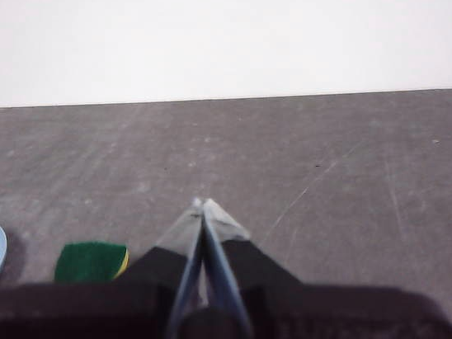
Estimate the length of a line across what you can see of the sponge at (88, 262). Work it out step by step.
Real span ~ 6.8 cm
Edge pixels: (57, 262), (127, 262)
Span in pixels = 127 - 57 = 70 px
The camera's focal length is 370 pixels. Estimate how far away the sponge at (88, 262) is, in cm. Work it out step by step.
Distance = focal length * real span / span in pixels = 370 * 6.8 / 70 = 35.9 cm
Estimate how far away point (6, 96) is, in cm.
85.5
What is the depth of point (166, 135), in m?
0.66
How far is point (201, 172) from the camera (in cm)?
54.3
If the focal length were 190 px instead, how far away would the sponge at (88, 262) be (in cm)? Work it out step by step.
Distance = focal length * real span / span in pixels = 190 * 6.8 / 70 = 18.5 cm
